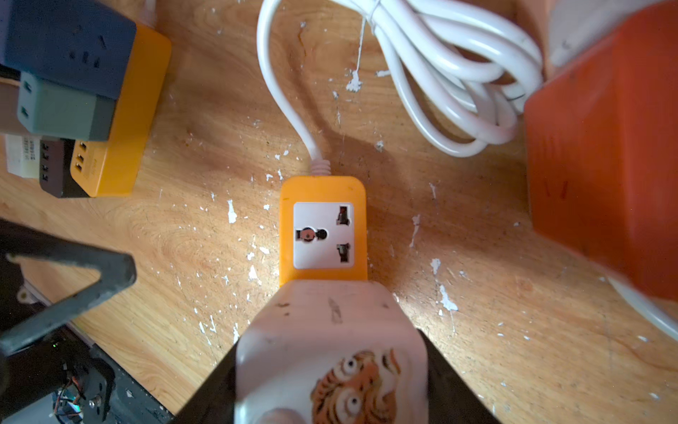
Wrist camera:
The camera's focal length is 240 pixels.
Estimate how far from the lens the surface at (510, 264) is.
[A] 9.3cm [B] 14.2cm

B

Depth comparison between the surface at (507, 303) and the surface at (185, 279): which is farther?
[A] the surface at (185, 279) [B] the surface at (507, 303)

A

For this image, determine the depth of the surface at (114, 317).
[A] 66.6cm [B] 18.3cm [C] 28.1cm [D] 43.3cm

C

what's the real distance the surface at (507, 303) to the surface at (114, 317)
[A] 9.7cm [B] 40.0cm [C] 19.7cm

B

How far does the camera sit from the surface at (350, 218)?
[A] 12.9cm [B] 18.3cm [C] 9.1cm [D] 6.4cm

A

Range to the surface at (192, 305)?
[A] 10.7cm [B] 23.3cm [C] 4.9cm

B

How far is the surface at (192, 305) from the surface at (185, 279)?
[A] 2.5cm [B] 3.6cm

A

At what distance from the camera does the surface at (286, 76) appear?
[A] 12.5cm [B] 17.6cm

B

